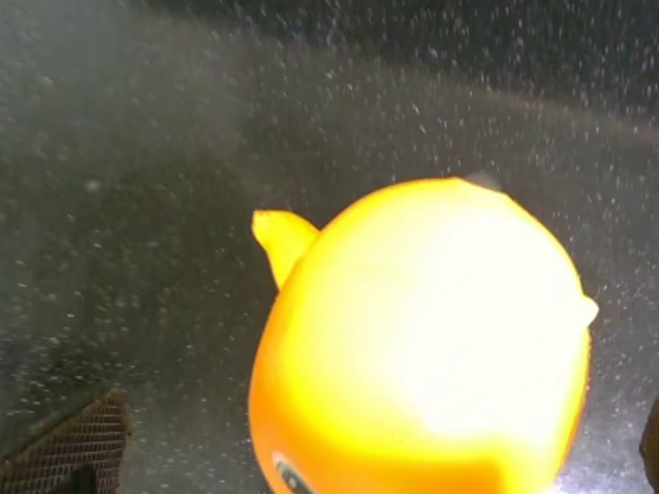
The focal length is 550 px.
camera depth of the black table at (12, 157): 24.3 cm
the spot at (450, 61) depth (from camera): 24.2 cm
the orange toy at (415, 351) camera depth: 8.8 cm
